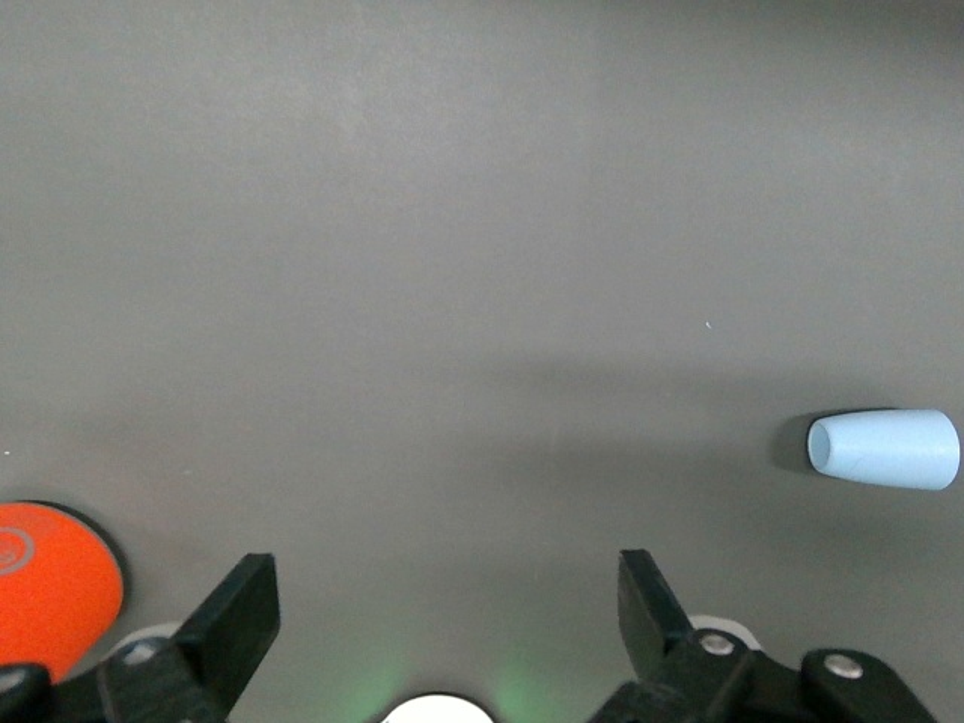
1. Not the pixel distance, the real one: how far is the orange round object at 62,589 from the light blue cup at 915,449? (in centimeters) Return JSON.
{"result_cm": 82.6}
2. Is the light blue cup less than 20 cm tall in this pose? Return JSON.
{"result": true}
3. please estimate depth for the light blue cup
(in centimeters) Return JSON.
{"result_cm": 53.2}
